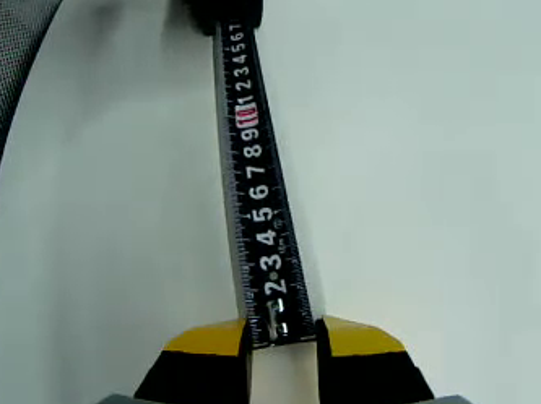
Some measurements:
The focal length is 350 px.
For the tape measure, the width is 2 cm.
